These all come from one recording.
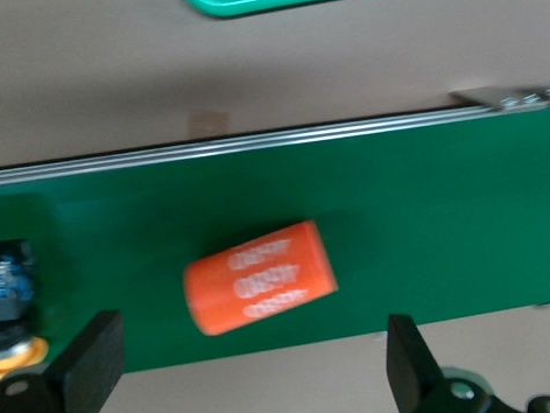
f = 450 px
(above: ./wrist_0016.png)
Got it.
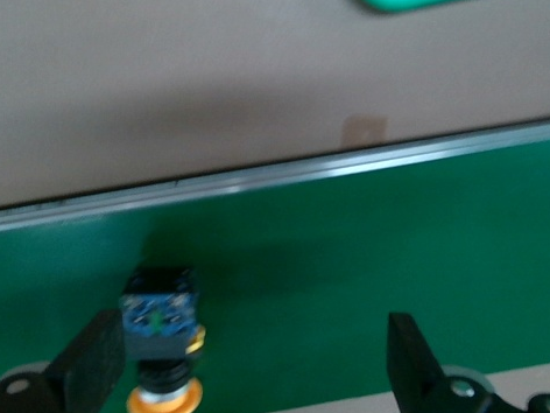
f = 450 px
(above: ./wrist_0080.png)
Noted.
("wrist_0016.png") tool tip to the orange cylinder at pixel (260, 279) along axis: 9.4 centimeters.
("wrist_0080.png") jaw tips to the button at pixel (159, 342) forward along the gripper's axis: 6.5 centimeters.
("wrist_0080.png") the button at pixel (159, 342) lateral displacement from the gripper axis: Left 5.6 centimeters.
